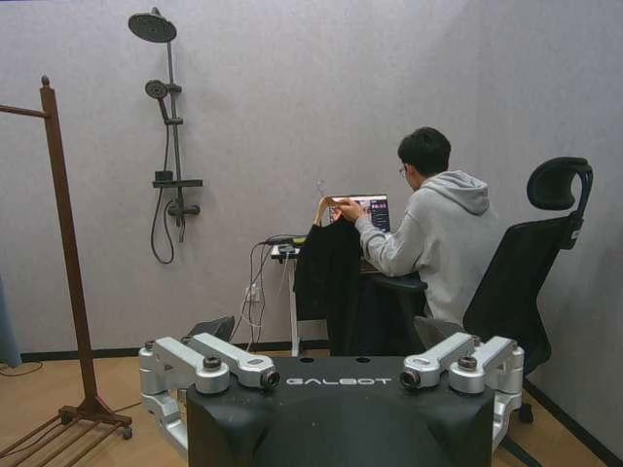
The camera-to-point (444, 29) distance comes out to 2.21 m.
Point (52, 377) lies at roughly 2.24 m from the camera.
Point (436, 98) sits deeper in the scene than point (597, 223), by 0.86 m.
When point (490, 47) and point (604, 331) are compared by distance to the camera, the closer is point (604, 331).
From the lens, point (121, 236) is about 2.35 m away.
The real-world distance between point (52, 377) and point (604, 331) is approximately 2.77 m.
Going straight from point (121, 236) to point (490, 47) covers 2.40 m.
